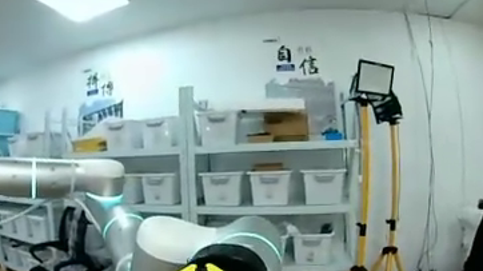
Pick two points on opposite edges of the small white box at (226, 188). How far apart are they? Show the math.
True span ≈ 25.2 cm
Edge pixels: (203, 188), (240, 188)
Apparent span = 240 − 203 = 37 px
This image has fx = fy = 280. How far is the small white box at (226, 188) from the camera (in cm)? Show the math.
Distance from the camera = focal length × true span ÷ apparent span = 280 × 25.2 ÷ 37 = 190.7 cm
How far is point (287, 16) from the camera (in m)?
2.227
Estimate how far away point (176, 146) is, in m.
2.042
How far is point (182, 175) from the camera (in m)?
1.962
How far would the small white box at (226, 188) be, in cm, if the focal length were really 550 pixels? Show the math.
Distance from the camera = focal length × true span ÷ apparent span = 550 × 25.2 ÷ 37 = 374.6 cm
